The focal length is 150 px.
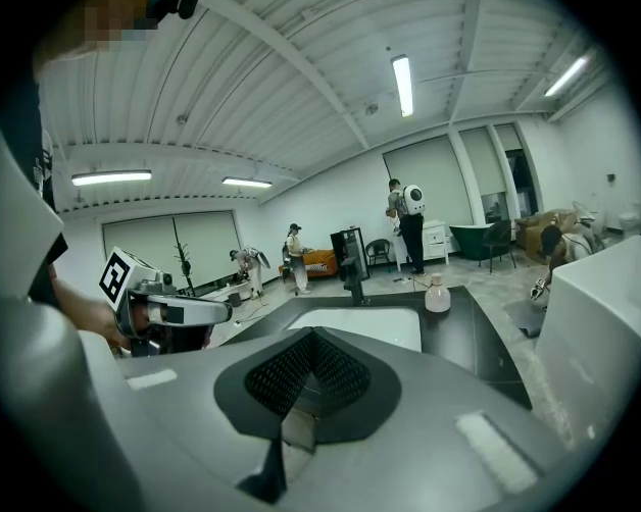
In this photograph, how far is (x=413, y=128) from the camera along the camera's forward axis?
2.26 meters

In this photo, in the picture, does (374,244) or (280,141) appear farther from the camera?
(374,244)

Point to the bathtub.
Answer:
[603,301]

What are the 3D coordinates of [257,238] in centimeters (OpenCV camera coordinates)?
(-201.2, -57.0, 472.7)

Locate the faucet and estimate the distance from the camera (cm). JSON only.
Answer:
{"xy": [354, 276], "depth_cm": 57.4}

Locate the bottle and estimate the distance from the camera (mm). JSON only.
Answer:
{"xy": [436, 295], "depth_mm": 379}

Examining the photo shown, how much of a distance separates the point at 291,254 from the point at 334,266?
3.570 feet

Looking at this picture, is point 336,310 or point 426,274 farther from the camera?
point 426,274

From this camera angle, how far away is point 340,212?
370.6cm

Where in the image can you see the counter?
[473,338]

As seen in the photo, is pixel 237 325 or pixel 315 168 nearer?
pixel 237 325

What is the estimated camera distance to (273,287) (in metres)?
4.29

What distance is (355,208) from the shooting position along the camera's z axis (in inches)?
137.88

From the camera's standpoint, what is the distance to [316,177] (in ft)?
12.36

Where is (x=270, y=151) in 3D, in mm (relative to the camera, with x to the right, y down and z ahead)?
(-913, -1943, 2464)

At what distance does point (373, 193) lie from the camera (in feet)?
10.63

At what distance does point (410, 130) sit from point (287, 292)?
4401 mm

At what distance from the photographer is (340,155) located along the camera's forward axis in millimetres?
3151

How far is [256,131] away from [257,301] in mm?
3308

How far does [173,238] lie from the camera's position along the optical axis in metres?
2.83

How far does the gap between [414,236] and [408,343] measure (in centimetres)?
229.9
